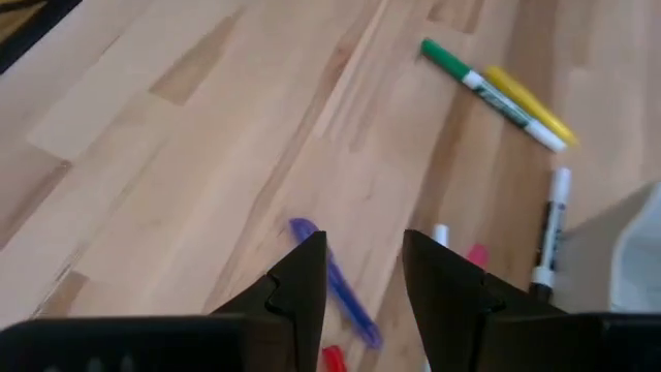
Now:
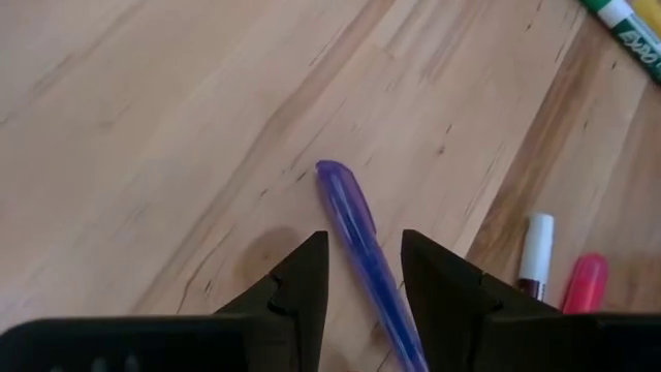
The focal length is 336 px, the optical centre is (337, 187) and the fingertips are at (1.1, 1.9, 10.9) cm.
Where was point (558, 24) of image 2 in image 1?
[437, 94]
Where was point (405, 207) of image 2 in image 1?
[350, 240]
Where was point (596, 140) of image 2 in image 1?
[473, 168]
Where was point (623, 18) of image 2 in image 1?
[478, 83]
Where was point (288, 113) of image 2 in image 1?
[267, 192]
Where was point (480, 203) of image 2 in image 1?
[399, 227]
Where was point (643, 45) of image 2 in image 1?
[495, 99]
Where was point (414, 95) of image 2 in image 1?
[347, 164]
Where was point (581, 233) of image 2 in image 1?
[470, 233]
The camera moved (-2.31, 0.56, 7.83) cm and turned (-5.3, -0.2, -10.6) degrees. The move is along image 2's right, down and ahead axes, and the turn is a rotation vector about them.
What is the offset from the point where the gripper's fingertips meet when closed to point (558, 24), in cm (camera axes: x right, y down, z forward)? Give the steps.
Same point in image 1: (437, 94)
Lens distortion: small
With the camera's turn undone = (437, 94) rotated by (5.3, 0.2, 10.6) degrees = (460, 81)
Disparity in x = 460 - 558 = -98 px
Pixels from centre = 460 - 337 = 123 px
Depth = (focal length * move right - pixels from centre * move ahead) / disparity = (336 * (-2.31) - 123 * 7.83) / (-98) = (-776.16 - 963.09) / (-98) = -1739.25 / (-98) = 17.7 cm
Right of the camera = (x - centre x) * depth / focal length = (558 - 337) * 17.7 / 336 = 11.6 cm
Down from the camera = (y - centre y) * depth / focal length = (24 - 187) * 17.7 / 336 = -8.6 cm
Offset = (right, down, depth) - fingertips = (11.6, -8.6, 17.7) - (1.1, 1.9, 10.9) = (10.5, -10.5, 6.8) cm
Between the fingers? no
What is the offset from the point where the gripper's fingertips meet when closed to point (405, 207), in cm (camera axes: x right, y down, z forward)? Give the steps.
Same point in image 1: (350, 240)
Lens distortion: small
With the camera's turn undone = (350, 240) rotated by (5.3, 0.2, 10.6) degrees = (344, 210)
Disparity in x = 344 - 405 = -61 px
Pixels from centre = 344 - 337 = 7 px
Depth = (focal length * move right - pixels from centre * move ahead) / disparity = (336 * (-2.31) - 7 * 7.83) / (-61) = (-776.16 - 54.81) / (-61) = -830.97 / (-61) = 13.6 cm
Right of the camera = (x - centre x) * depth / focal length = (405 - 337) * 13.6 / 336 = 2.8 cm
Down from the camera = (y - centre y) * depth / focal length = (207 - 187) * 13.6 / 336 = 0.8 cm
Offset = (right, down, depth) - fingertips = (2.8, 0.8, 13.6) - (1.1, 1.9, 10.9) = (1.7, -1.1, 2.7) cm
Between the fingers? no
